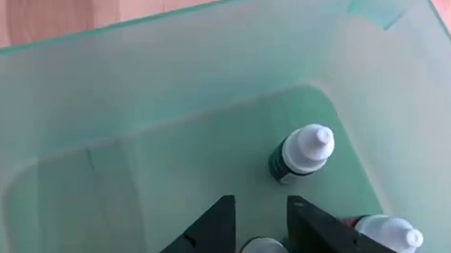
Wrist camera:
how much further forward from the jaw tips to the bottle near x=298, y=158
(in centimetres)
1.8 centimetres from the fingertips.
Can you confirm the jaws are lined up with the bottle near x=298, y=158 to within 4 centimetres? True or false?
True.
